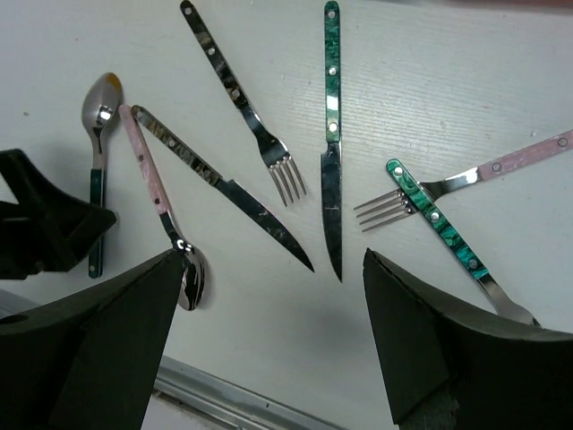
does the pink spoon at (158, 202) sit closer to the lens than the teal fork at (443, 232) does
no
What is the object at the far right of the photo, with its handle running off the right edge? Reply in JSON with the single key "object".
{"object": "fork"}
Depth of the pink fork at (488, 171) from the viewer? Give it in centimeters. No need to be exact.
approximately 27 cm
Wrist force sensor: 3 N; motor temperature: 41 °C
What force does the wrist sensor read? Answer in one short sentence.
The wrist force sensor reads 3 N.
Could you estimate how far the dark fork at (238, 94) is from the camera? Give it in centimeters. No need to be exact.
approximately 31 cm
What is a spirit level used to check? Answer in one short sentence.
A spirit level is used to check whether a surface is perfectly horizontal or vertical.
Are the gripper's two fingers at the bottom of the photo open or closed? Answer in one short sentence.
The gripper is open.
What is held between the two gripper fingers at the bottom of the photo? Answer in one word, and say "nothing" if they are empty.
Nothing
